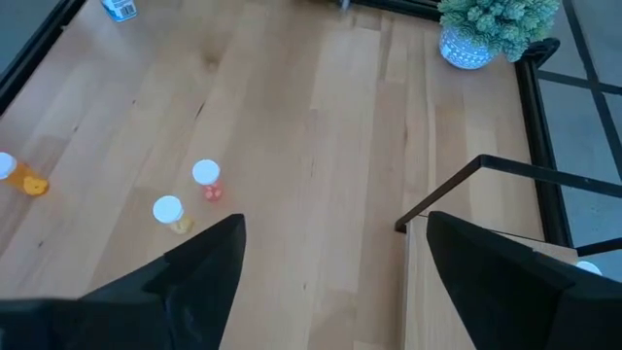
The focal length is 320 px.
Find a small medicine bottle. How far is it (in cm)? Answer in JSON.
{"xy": [169, 215], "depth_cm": 30.3}
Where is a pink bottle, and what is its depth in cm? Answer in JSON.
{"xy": [206, 169], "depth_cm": 32.8}
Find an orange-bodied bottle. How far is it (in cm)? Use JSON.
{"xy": [17, 175], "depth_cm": 32.1}
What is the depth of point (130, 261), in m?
0.334
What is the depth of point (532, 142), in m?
0.468
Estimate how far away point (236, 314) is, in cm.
32.5
